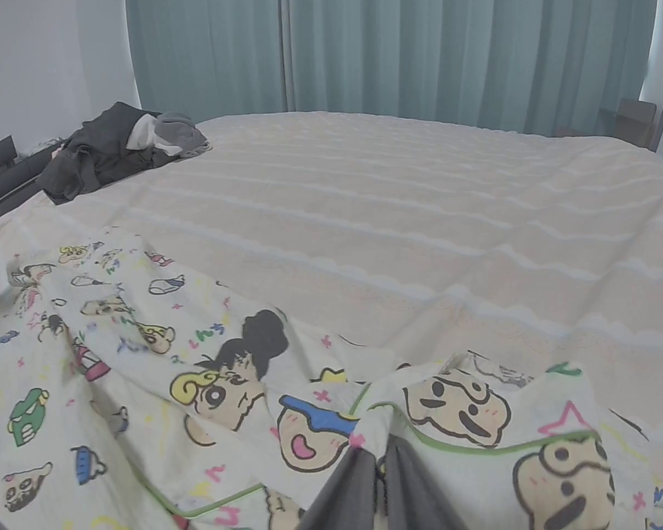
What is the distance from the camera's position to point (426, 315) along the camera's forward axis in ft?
0.579

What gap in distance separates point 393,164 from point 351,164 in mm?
75

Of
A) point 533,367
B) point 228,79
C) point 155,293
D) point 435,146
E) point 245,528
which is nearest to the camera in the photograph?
point 245,528

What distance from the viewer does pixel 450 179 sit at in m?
0.414

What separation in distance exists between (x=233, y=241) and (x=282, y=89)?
158.1cm

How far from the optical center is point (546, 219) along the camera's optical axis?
0.281 metres

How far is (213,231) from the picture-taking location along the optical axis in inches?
12.55

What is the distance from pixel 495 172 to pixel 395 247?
32.8 cm

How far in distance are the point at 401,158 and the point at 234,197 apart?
1.036 ft

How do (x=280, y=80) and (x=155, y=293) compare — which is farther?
(x=280, y=80)

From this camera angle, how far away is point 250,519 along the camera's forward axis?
0.286 ft

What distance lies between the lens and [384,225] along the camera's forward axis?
30.0cm

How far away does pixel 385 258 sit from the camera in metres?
0.247

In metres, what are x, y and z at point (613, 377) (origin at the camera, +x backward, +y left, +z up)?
(-0.118, -0.177, -0.069)

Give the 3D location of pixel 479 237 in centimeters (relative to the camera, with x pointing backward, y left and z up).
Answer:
(-26.6, -14.9, 3.1)

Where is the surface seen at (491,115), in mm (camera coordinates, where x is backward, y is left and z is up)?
(-1129, -719, 718)

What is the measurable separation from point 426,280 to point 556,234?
18.0cm

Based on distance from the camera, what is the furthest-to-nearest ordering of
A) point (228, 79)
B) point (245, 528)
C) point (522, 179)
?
point (228, 79) > point (522, 179) > point (245, 528)

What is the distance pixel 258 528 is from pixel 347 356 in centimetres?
9.0

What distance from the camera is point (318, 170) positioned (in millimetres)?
477

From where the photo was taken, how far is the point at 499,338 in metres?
0.158

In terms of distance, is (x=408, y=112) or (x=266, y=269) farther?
(x=408, y=112)

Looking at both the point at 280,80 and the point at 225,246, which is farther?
the point at 280,80
